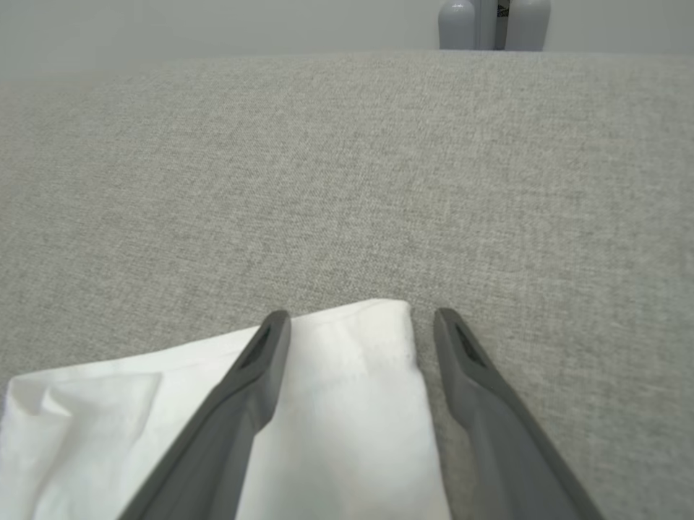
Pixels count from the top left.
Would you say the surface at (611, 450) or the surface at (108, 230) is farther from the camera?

For the surface at (611, 450) versus the surface at (108, 230), the deeper object is the surface at (108, 230).

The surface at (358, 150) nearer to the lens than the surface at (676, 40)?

yes

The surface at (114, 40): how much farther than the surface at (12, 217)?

The range offset of the surface at (114, 40) beyond the surface at (12, 217) is 33.6 cm.

